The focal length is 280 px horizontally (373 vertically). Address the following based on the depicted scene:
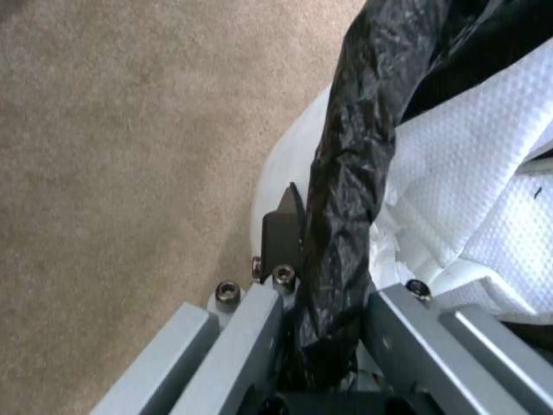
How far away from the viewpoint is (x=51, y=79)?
41.4 cm

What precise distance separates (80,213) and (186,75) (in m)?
0.24

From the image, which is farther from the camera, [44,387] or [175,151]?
[175,151]

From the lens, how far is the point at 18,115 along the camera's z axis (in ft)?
1.27

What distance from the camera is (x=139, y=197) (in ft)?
1.36

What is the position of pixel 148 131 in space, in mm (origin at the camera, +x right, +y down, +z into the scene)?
(-202, -89, 446)

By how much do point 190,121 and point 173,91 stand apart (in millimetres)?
50

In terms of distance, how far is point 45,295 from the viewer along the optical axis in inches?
13.68

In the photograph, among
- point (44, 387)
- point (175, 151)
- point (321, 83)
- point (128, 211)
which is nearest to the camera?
point (44, 387)

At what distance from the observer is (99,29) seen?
460 millimetres

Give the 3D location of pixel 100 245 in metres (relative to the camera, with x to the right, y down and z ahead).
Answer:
(-0.240, 0.039, 0.383)

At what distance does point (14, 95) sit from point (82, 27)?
12.8 centimetres

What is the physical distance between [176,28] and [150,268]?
330 millimetres

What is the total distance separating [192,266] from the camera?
1.376 ft

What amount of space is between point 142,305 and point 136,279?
2.8cm

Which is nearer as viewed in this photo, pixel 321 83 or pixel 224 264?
pixel 224 264

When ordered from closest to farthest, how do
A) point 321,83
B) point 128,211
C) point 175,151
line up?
point 128,211
point 175,151
point 321,83

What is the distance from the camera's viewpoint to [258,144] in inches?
20.22

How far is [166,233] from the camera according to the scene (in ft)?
1.37

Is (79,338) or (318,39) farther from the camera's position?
(318,39)

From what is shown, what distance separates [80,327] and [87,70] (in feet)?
0.95

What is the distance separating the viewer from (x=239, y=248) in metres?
0.45

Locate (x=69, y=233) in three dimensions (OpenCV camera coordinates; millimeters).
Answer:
(-275, 27, 373)
